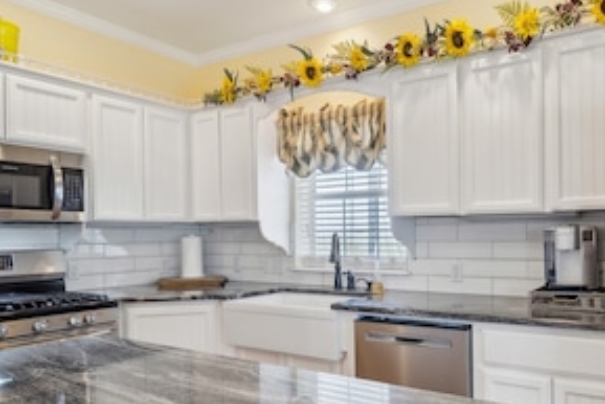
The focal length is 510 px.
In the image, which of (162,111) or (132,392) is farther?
(162,111)

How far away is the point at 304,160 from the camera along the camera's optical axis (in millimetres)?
3548

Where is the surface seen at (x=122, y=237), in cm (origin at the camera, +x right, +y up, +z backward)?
(-120, -27, -400)

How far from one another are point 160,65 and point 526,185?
3046mm

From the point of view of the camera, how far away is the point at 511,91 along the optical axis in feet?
8.06

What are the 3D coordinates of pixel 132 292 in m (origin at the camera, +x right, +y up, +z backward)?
(-1.05, -0.61, -3.67)

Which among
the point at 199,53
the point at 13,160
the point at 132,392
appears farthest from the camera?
the point at 199,53

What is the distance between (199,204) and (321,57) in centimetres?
137

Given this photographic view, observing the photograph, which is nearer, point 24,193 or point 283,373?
point 283,373

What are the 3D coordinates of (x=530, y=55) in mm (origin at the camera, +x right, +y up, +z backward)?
(1131, 721, -2394)

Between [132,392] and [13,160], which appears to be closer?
[132,392]

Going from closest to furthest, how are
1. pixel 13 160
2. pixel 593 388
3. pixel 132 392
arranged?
pixel 132 392, pixel 593 388, pixel 13 160

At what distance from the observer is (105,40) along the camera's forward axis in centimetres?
404

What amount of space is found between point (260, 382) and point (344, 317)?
4.80 ft

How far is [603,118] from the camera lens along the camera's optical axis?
2.14 m

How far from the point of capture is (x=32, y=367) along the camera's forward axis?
5.02 ft

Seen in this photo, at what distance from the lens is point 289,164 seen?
3.66 meters

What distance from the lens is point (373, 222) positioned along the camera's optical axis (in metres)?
3.46

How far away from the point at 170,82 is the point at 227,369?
3.40 m

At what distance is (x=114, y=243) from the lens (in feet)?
12.9

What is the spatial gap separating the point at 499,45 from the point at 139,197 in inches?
98.8

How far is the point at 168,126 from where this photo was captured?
3.96 meters

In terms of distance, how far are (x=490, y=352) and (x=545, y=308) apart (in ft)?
1.06
